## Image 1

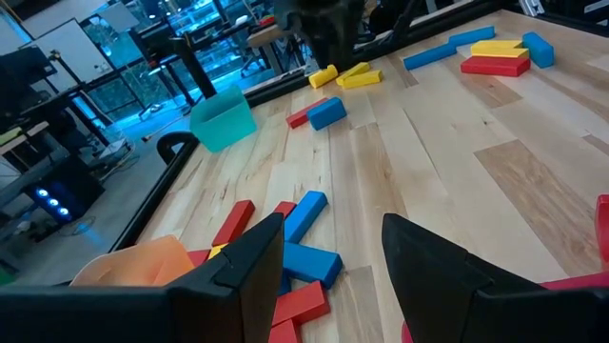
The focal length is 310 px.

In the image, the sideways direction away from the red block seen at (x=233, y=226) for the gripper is right.
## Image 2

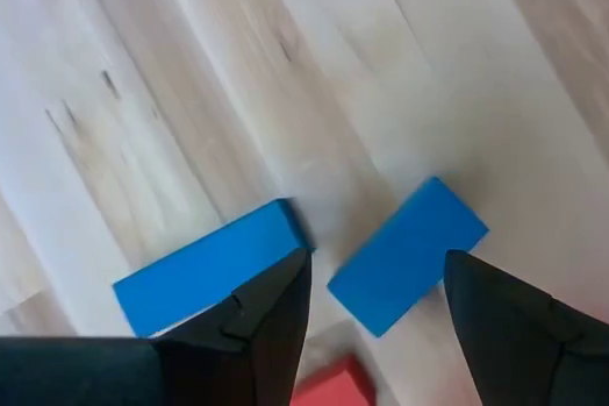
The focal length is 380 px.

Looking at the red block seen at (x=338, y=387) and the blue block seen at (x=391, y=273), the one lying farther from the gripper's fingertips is the red block.
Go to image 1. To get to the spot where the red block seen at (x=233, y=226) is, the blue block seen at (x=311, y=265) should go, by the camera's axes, 10 cm left, 2 cm up and 10 cm forward.
